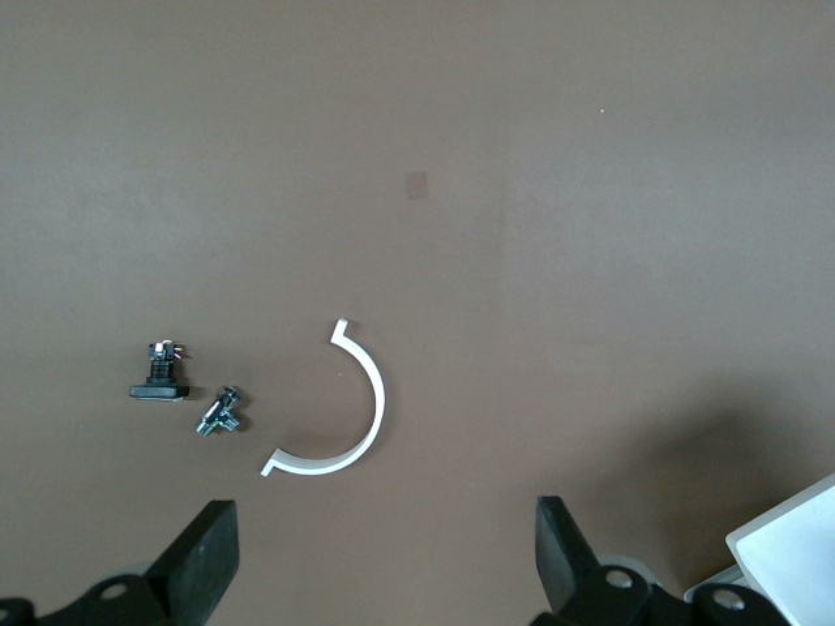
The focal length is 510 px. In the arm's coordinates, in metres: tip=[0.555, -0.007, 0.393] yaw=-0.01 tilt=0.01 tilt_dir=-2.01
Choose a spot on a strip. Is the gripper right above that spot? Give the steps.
Strip: pixel (379, 397)
Spot straight below the gripper: (414, 339)
Gap right in the image: about -0.040 m
Gap up in the image: about -0.062 m
Image right, in the arm's axes = (cos(yaw), sin(yaw)) = (cos(-0.01), sin(-0.01)) = (1.000, -0.010)
Image up, in the arm's axes = (-sin(yaw), cos(yaw)) = (0.010, 1.000)
Move = gap right * image right + gap up * image up = -0.040 * (1.000, -0.010) + (-0.062) * (0.010, 1.000) = (-0.041, -0.062) m
New position = tip + move = (0.555, -0.007) + (-0.041, -0.062) = (0.514, -0.069) m
Distance to move = sqrt((-0.041)^2 + (-0.062)^2) = 0.074 m
Lined up (within 0.02 m)? 0.074 >= 0.02, so no
